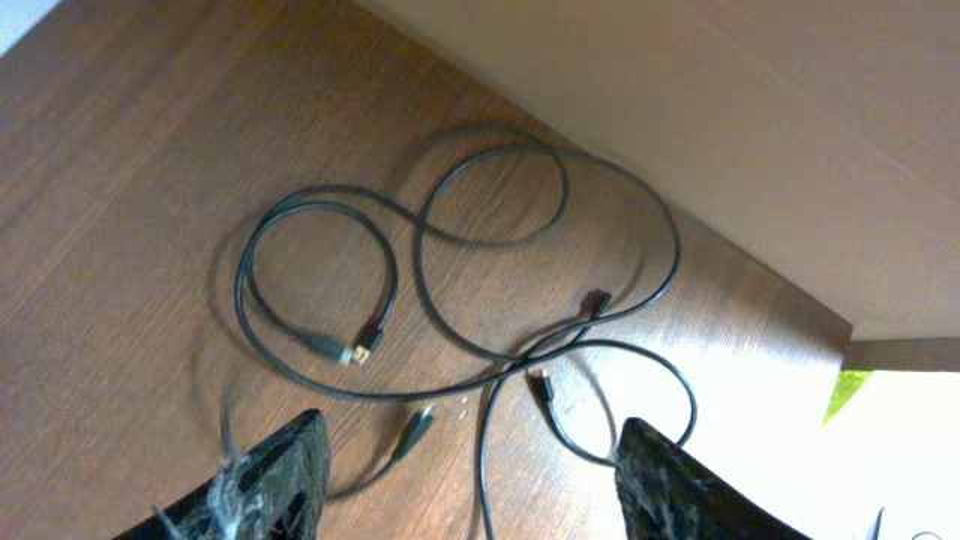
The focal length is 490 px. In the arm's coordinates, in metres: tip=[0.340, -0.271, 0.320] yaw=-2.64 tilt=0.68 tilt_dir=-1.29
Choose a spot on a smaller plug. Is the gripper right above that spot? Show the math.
Smaller plug: at (422, 420)
Spot straight below the gripper: (407, 398)
Gap right in the picture: about 0.013 m
Gap up in the picture: about -0.018 m
Picture right, in the arm's axes = (cos(yaw), sin(yaw)) = (cos(-2.64), sin(-2.64)) = (-0.877, -0.481)
Picture up, in the arm's axes = (-sin(yaw), cos(yaw)) = (0.481, -0.877)
Move = gap right * picture right + gap up * picture up = 0.013 * (-0.877, -0.481) + (-0.018) * (0.481, -0.877) = (-0.020, 0.010) m
New position = tip + move = (0.340, -0.271) + (-0.020, 0.010) = (0.320, -0.261) m
Length of the move = sqrt((-0.020)^2 + 0.010^2) = 0.022 m
Lined up (within 0.02 m)? 0.022 >= 0.02, so no
